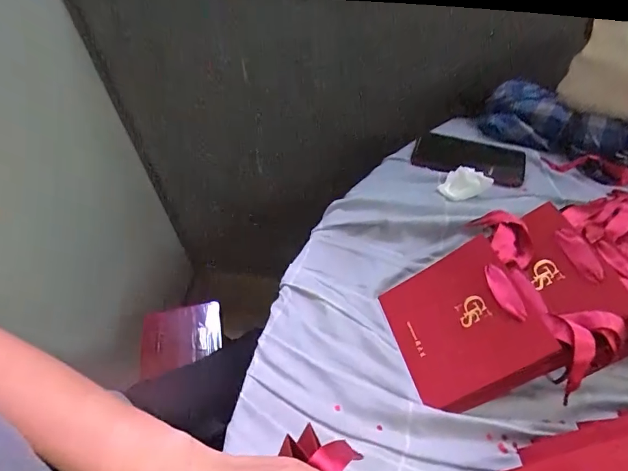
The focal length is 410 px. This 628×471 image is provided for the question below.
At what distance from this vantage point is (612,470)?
317 mm

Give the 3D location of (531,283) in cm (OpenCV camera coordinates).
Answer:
(22.6, 5.0, 42.0)

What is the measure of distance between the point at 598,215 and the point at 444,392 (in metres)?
0.262

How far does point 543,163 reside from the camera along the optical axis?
607 mm

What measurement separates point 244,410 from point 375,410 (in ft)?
0.432

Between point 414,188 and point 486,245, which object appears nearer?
point 486,245

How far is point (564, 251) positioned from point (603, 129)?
28.2 centimetres

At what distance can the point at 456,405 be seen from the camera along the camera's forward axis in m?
0.392

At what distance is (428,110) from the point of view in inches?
25.12

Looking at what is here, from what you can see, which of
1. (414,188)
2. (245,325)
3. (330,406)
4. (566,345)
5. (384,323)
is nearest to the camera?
(566,345)

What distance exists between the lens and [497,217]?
454mm

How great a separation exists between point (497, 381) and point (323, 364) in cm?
17.2

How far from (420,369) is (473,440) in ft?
0.258

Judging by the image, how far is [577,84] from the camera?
595mm

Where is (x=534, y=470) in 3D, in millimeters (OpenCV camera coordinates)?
(185, 198, 337)

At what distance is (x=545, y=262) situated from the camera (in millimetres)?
422

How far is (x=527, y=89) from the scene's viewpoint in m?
0.620

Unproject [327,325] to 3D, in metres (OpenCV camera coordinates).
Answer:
(0.016, 0.102, 0.465)

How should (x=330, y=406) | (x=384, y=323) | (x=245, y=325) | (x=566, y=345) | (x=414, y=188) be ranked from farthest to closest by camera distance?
(x=245, y=325) > (x=414, y=188) > (x=384, y=323) > (x=330, y=406) > (x=566, y=345)

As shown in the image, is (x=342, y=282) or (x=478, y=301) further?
(x=342, y=282)

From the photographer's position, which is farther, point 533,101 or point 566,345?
point 533,101

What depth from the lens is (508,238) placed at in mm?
436

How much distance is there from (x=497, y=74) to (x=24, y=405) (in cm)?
69.9
